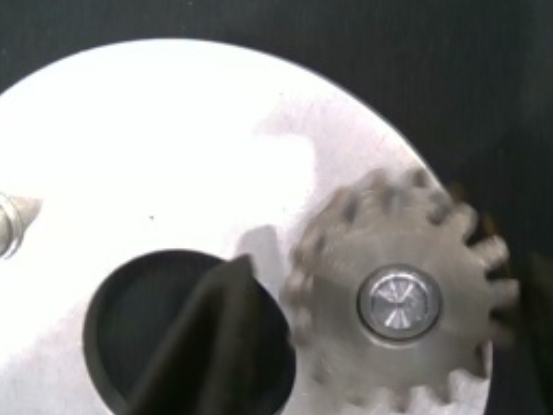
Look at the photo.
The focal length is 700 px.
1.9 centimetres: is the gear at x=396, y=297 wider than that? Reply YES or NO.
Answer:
YES
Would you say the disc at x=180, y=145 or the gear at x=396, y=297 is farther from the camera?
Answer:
the disc
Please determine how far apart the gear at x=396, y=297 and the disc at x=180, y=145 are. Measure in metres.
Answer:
0.061 metres
